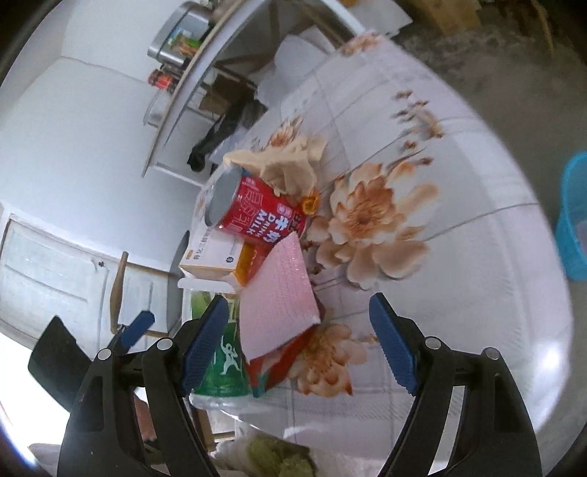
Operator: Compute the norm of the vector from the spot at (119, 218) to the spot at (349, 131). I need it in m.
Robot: roughly 1.588 m
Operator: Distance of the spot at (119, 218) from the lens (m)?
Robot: roughly 1.166 m
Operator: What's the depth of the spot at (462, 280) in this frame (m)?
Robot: roughly 0.110 m
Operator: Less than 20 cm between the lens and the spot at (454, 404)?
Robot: yes
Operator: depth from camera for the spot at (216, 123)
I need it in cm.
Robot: roughly 110.7 cm
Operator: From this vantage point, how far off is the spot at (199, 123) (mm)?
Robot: roughly 1402 mm
